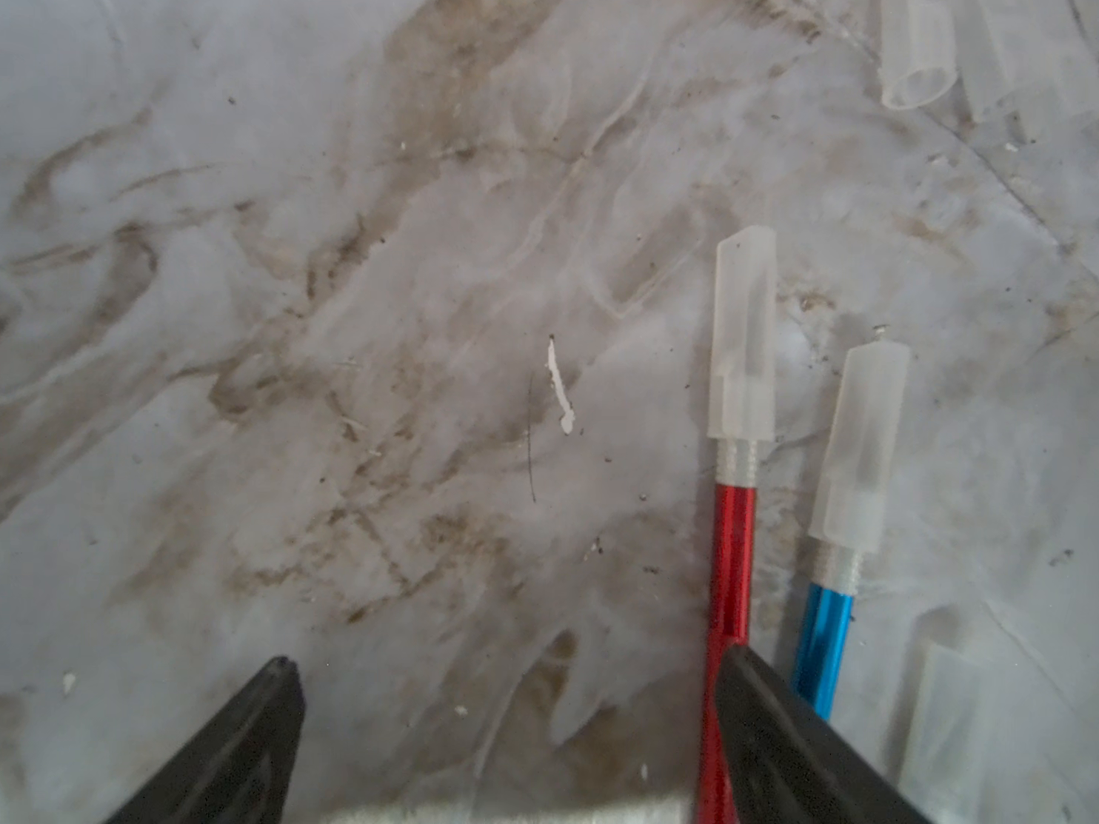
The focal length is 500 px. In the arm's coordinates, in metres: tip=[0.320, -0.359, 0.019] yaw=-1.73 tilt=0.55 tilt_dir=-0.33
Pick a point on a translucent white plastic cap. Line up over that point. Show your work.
Translucent white plastic cap: at (746, 276)
Going straight down, the gripper lands at: (496, 662)
Offset right in the picture ≈ 0.055 m
Offset up in the picture ≈ 0.076 m
Picture right, in the arm's axes = (cos(yaw), sin(yaw)) = (cos(-1.73), sin(-1.73)) = (-0.159, -0.987)
Picture up, in the arm's axes = (-sin(yaw), cos(yaw)) = (0.987, -0.159)
Move = offset right × picture right + offset up × picture up = 0.055 × (-0.159, -0.987) + 0.076 × (0.987, -0.159) = (0.066, -0.066) m
New position = tip + move = (0.320, -0.359) + (0.066, -0.066) = (0.386, -0.425) m
Distance to move = √(0.066² + (-0.066)²) = 0.093 m
Lined up already (within 0.02 m)? 0.093 ≥ 0.02, so no
